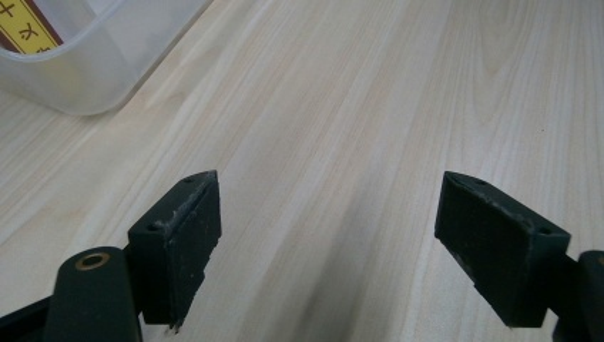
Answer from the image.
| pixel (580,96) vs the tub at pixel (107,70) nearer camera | the tub at pixel (107,70) |
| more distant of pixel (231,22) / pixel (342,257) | pixel (231,22) |
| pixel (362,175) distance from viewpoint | 6.3 inches |
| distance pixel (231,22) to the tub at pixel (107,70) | 3.6 inches |
